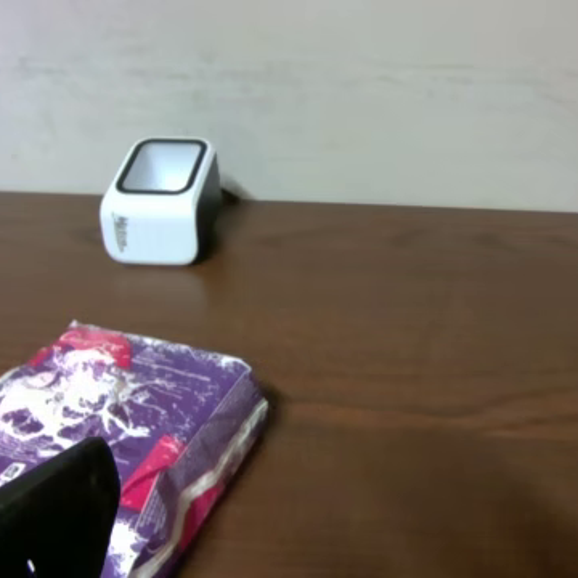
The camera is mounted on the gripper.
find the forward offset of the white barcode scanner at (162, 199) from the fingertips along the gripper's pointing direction approximately 0.378 m
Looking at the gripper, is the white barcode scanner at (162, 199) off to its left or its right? left
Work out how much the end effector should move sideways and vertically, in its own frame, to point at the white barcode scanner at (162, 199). left by 0.183 m / down by 0.050 m
